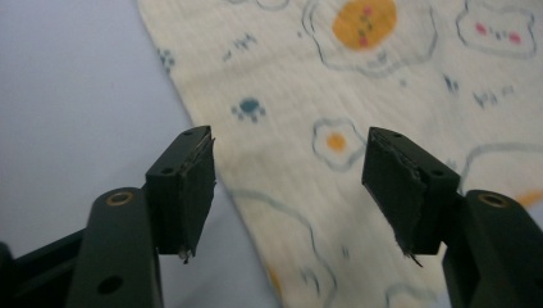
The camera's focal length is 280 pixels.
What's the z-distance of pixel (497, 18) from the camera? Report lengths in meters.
0.192 metres
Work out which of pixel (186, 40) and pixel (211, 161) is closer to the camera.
pixel (211, 161)
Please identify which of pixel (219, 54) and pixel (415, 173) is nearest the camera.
pixel (415, 173)
